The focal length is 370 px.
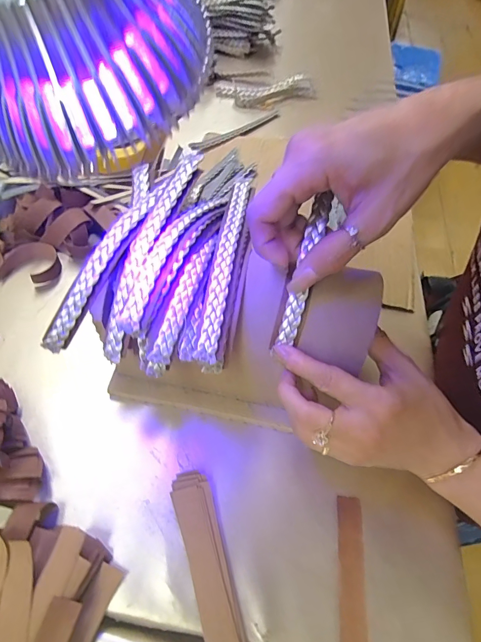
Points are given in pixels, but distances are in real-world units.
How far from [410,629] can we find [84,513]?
9.76 inches

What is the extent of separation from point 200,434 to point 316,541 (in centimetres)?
12.3

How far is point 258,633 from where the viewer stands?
232 mm

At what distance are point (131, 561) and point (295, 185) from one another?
274mm

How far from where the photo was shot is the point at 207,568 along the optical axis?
0.800 ft

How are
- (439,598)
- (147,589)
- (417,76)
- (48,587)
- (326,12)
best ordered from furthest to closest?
(417,76) > (326,12) > (439,598) > (147,589) > (48,587)

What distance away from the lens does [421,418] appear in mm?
248

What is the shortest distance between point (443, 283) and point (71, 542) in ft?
1.48

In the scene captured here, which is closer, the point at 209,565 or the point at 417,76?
the point at 209,565

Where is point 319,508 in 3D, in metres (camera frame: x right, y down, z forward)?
(0.062, 0.151, 0.289)

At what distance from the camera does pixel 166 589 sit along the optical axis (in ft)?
0.78

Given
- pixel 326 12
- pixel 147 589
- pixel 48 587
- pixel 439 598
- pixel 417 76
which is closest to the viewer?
pixel 48 587

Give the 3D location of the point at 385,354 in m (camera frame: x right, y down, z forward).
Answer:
(0.102, 0.028, 0.282)

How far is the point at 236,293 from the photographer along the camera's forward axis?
26.5 cm

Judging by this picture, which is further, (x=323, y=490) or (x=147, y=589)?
(x=323, y=490)

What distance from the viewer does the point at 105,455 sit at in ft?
0.96

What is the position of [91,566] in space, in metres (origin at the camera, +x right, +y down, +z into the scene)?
(-0.101, 0.167, 0.222)

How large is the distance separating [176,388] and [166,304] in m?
0.10

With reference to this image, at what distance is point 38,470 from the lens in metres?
0.26

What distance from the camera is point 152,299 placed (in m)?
0.24

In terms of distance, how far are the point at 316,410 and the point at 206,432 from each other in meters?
0.11

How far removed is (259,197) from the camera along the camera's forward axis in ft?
0.76
